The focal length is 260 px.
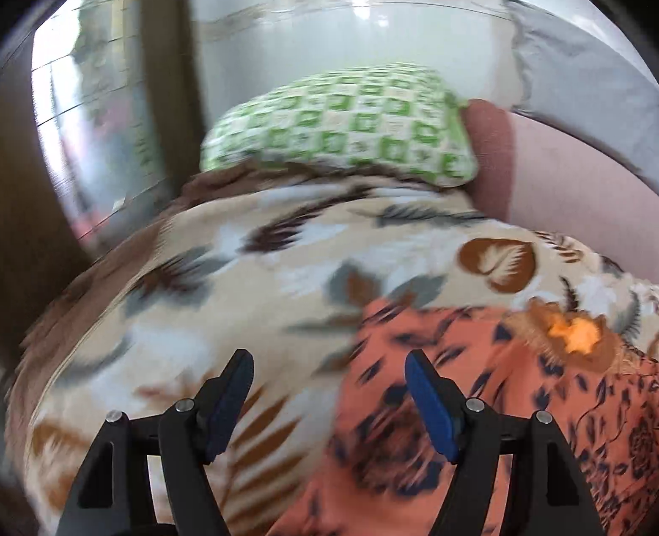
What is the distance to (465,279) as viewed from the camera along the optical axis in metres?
0.263

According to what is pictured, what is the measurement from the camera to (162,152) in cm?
67.2

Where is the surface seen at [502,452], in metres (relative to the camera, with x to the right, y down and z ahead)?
(0.055, 0.057, 0.052)

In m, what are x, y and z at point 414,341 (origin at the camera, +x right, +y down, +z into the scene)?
(0.064, 0.054, 0.180)

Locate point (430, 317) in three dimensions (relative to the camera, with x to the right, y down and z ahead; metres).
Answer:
(0.087, 0.042, 0.207)

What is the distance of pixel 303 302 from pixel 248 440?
0.132 m

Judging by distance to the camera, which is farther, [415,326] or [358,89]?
[358,89]

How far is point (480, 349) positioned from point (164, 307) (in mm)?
305

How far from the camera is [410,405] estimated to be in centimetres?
14.3

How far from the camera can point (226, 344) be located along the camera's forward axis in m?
0.206

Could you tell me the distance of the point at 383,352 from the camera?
0.579 ft

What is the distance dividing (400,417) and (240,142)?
1.545 feet

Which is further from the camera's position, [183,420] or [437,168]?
[437,168]

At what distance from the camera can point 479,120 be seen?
0.405 metres

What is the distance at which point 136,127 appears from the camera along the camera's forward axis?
0.547m

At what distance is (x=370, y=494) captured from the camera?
0.337 feet

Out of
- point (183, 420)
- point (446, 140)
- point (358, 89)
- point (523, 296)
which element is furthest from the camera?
point (358, 89)

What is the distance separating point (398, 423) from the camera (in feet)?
0.443

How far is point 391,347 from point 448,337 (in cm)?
4.7

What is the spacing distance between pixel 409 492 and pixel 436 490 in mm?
17

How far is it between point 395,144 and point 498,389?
34.0 cm

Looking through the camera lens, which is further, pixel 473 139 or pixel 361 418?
pixel 473 139

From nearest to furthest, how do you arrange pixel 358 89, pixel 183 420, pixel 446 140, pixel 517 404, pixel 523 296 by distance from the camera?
pixel 183 420
pixel 517 404
pixel 523 296
pixel 446 140
pixel 358 89
